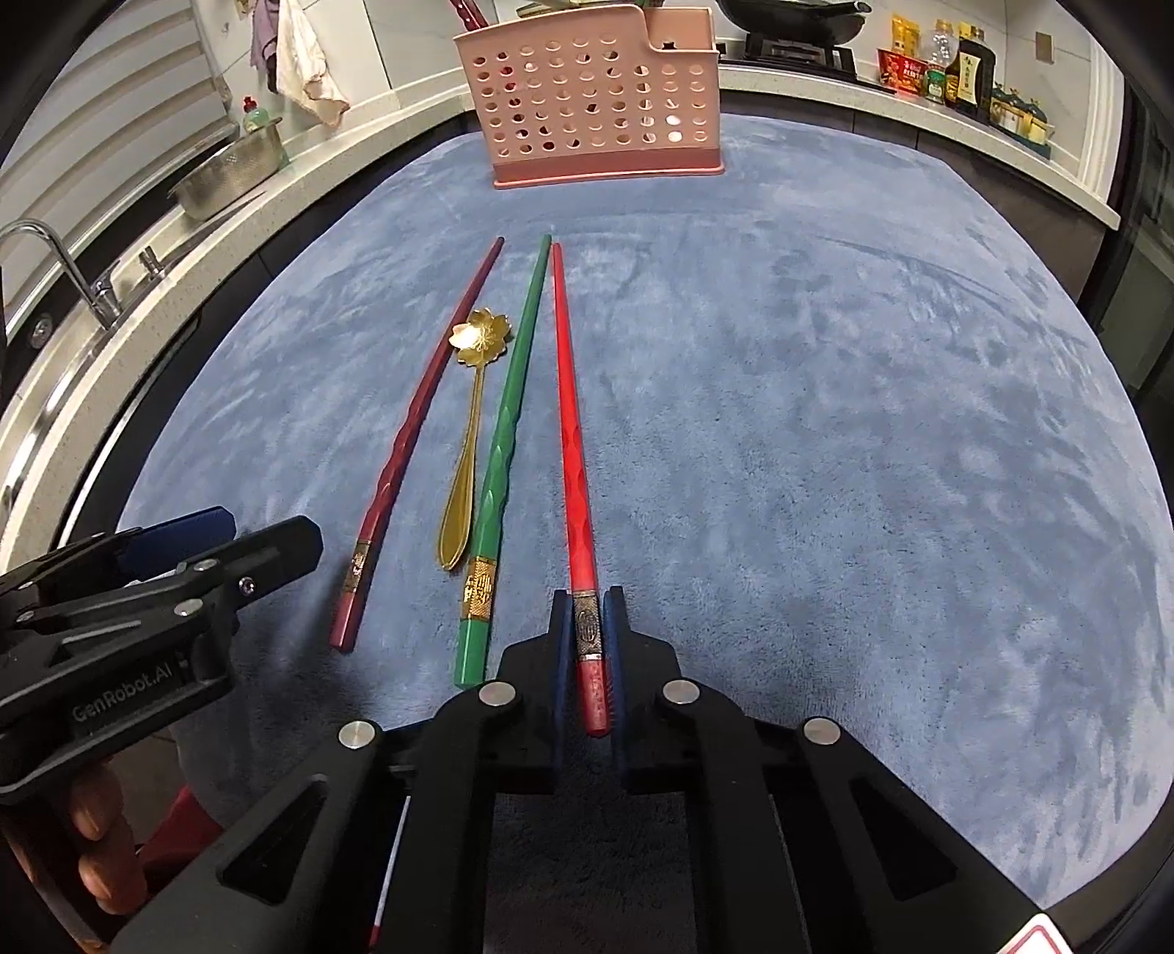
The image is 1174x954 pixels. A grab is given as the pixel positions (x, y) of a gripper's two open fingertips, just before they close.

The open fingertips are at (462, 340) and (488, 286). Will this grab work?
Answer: No

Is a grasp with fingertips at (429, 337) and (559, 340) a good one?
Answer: Yes

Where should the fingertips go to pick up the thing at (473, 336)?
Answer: [[435, 365], [534, 321]]

